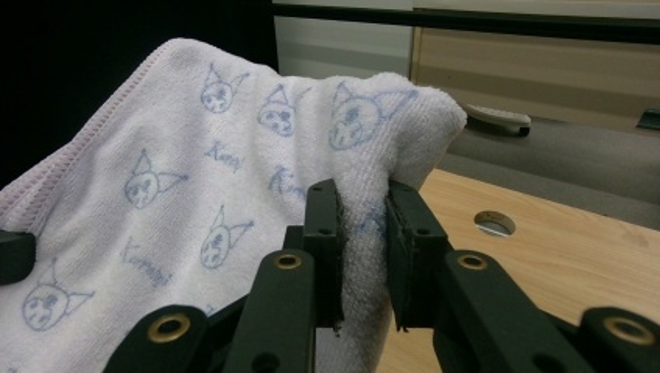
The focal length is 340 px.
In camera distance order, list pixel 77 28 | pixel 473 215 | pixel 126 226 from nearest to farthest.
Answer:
1. pixel 126 226
2. pixel 473 215
3. pixel 77 28

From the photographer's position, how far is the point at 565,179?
1445 millimetres

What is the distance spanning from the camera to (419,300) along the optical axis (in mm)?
77

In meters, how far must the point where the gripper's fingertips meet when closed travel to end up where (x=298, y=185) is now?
0.020

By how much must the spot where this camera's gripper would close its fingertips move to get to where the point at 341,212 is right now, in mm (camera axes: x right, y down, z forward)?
(-5, 1, -17)

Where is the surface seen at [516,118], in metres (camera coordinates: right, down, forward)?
(0.944, -0.341, 1.703)

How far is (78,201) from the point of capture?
0.474 feet

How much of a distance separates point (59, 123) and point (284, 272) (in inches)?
42.57

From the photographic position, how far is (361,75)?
1.500 m

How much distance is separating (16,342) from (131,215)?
0.179ft

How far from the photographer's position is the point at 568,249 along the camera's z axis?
390 mm

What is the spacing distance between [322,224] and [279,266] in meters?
0.016

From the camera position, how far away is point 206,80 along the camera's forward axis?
0.167 metres

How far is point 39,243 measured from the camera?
0.438 feet

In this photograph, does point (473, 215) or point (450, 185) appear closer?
point (473, 215)

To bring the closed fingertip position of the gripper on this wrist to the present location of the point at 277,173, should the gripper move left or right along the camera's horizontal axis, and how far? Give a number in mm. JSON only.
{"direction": "left", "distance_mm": 27}

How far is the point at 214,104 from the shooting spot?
6.36 inches

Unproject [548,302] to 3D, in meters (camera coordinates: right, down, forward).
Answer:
(0.219, 0.117, 0.336)

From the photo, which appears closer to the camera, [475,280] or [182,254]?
[475,280]

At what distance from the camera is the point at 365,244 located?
9.1 cm

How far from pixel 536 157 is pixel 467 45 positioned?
0.686 meters

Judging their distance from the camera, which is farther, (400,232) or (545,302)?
(545,302)

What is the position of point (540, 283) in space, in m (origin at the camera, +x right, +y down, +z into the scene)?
(0.223, 0.103, 0.354)

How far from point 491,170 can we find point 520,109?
322 millimetres

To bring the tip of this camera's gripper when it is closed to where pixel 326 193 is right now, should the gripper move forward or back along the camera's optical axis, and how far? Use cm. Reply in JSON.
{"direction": "back", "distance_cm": 1.9}

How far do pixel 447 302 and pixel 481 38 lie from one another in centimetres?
139.6

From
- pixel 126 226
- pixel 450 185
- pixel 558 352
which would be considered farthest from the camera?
pixel 450 185
